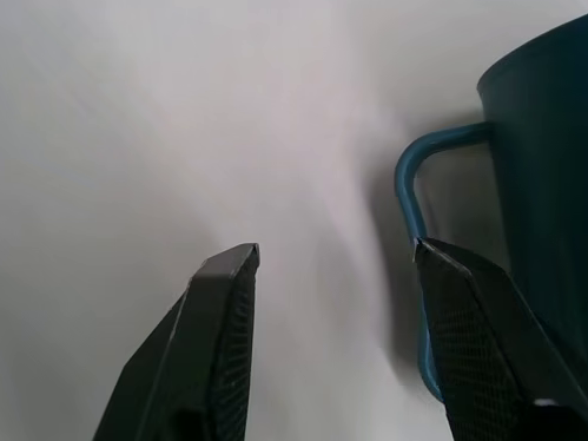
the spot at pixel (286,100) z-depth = 16 centimetres
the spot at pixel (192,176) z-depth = 16 centimetres
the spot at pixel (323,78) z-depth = 17 centimetres
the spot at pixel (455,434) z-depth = 8 centimetres
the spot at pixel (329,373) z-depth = 15 centimetres
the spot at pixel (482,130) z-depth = 14 centimetres
